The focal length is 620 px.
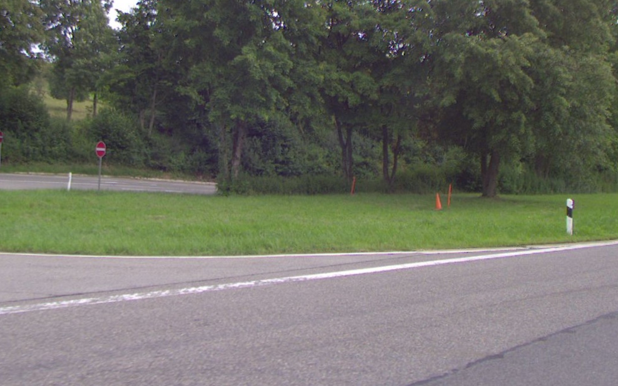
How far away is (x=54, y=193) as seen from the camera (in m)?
27.7

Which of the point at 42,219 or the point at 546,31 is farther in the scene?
the point at 546,31

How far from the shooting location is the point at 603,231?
18.0 m

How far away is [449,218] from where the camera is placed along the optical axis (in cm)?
2117

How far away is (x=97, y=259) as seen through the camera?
421 inches

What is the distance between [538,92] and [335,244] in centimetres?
1952

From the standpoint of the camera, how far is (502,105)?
97.9 feet

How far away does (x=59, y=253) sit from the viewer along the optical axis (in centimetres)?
1164

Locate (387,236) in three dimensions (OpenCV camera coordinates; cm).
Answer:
(172, 93, 1442)

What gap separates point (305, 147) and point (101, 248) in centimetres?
4748

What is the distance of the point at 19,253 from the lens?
11.5 m

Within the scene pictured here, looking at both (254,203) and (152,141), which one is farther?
(152,141)

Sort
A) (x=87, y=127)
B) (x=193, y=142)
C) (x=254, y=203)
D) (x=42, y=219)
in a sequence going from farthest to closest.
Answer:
(x=193, y=142) → (x=87, y=127) → (x=254, y=203) → (x=42, y=219)

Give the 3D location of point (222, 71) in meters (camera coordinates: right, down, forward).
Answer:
(-4.25, -5.76, 30.09)

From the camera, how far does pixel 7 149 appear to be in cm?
3920

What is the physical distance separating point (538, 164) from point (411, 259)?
4175cm

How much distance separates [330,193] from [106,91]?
25009 mm

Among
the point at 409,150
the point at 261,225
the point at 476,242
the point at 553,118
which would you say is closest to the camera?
the point at 476,242

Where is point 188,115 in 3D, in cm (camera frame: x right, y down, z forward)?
(-1143, -709, 5776)

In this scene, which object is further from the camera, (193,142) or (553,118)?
(193,142)

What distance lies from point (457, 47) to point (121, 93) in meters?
30.6

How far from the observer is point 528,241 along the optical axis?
1548cm

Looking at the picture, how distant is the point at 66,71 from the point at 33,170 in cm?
3149
